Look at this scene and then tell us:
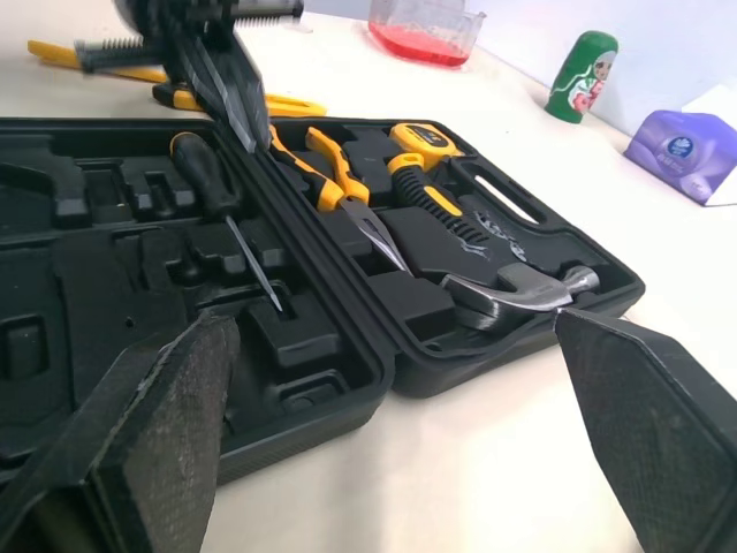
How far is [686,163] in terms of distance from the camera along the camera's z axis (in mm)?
518

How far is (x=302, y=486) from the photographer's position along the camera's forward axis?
0.159 metres

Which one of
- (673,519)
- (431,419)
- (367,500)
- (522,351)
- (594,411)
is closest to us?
(673,519)

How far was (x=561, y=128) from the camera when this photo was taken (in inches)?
23.41

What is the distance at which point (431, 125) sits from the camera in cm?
39.6

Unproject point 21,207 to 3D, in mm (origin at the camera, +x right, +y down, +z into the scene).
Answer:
(-173, -36, 221)

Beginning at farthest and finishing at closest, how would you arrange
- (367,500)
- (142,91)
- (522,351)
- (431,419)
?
(142,91) → (522,351) → (431,419) → (367,500)

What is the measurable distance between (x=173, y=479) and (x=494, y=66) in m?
0.842

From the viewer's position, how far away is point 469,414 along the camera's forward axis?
201 millimetres

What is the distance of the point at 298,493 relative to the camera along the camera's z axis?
157mm

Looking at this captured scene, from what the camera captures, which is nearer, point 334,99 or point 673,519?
point 673,519

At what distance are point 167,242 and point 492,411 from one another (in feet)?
0.557

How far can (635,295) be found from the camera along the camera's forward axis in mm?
268

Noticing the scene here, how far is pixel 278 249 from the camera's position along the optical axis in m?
0.229

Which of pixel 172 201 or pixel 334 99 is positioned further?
pixel 334 99

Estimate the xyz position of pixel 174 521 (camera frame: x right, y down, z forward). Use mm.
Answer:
(-28, 34, 65)

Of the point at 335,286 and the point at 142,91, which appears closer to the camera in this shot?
the point at 335,286

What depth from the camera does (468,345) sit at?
22.1cm

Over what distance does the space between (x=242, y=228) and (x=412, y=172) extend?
0.433 feet

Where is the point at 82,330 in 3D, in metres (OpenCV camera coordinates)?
(-0.107, 0.018, 0.167)

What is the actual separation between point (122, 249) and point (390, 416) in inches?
5.66

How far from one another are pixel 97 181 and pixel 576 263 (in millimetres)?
289

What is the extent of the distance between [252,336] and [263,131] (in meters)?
0.120
